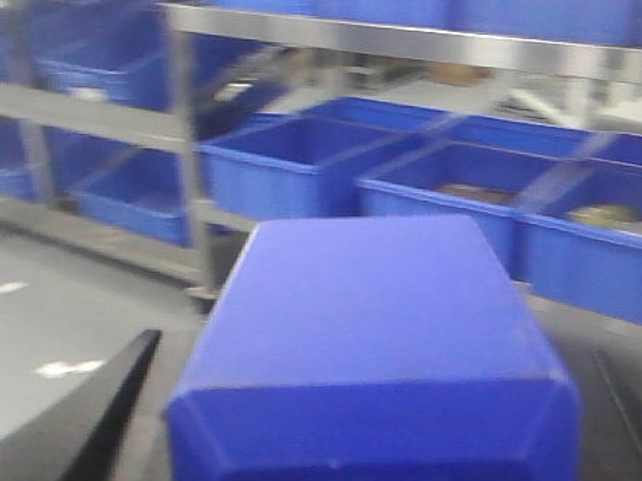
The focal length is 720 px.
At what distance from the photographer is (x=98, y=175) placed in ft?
7.792

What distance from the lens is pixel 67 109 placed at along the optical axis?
219.2 centimetres

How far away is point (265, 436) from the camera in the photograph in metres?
0.075

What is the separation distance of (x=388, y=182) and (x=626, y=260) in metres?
0.548

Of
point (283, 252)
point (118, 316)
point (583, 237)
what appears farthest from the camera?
point (118, 316)

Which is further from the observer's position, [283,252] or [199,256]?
[199,256]

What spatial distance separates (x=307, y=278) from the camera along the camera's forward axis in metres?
0.106

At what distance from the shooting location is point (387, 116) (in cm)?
233.5

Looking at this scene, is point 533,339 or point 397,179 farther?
point 397,179

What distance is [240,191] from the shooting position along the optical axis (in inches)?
71.79

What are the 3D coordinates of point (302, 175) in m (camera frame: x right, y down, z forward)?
(-0.043, -0.153, 1.670)

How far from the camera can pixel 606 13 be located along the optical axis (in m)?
1.288

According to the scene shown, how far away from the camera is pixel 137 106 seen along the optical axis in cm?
208.5

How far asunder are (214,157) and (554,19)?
89.2cm

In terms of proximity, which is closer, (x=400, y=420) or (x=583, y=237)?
(x=400, y=420)

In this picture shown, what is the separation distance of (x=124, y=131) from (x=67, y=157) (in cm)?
49.8

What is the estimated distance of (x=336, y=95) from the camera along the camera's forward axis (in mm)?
2407

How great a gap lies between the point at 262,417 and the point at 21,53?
8.168 feet

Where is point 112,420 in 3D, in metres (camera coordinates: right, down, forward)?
(-0.026, 0.023, 0.093)

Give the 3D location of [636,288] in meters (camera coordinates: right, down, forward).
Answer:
(0.613, 0.093, 1.375)

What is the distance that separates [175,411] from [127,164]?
2.462 meters

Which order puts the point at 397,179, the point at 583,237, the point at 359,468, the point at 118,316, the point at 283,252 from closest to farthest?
the point at 359,468, the point at 283,252, the point at 583,237, the point at 397,179, the point at 118,316
